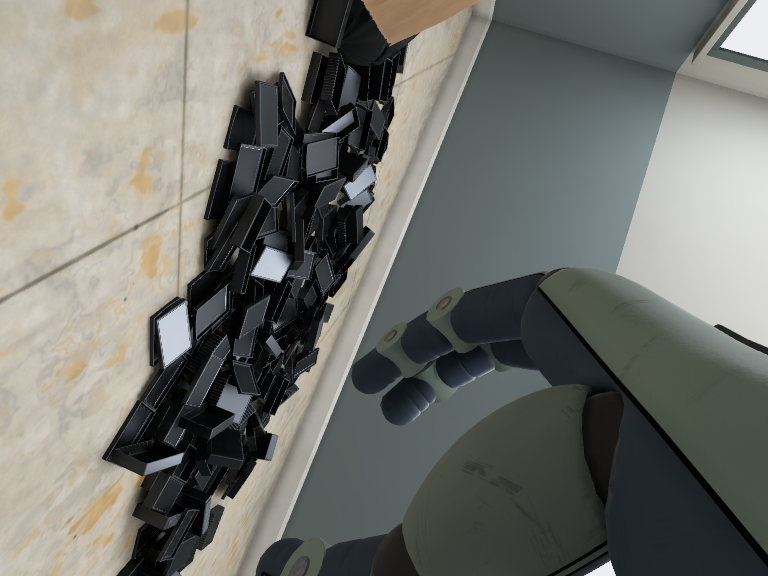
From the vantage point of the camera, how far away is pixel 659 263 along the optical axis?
2.339 metres

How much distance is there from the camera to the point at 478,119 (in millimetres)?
2560

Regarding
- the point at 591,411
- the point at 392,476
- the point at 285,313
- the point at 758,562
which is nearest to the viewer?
the point at 758,562

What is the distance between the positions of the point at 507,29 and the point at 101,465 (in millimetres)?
2597

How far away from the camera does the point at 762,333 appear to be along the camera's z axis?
2242mm

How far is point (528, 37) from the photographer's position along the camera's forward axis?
2663mm

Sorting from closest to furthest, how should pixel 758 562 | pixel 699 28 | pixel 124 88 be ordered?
pixel 758 562
pixel 124 88
pixel 699 28

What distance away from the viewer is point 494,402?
2222 millimetres

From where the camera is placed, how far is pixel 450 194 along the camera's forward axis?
2.468 meters

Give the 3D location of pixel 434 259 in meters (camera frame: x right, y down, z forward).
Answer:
(0.219, -0.124, 2.392)

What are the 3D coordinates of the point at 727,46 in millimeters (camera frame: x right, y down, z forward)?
(1452, -1021, 2332)

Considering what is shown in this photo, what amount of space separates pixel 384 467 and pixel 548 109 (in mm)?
1755

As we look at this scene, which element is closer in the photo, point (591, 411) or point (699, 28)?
point (591, 411)

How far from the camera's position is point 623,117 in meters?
2.527

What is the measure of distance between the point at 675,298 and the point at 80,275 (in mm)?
2274

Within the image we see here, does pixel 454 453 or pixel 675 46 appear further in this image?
pixel 675 46

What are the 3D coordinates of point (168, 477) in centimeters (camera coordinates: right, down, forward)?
(-40.1, 35.3, 102.7)

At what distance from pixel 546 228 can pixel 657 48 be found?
3.208ft

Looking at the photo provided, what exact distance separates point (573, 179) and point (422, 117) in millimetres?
727

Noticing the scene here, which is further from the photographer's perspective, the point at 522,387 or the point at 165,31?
the point at 522,387

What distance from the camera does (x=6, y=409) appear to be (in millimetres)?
622

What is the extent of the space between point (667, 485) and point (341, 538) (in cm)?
226.9

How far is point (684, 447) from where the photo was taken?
6.2 cm
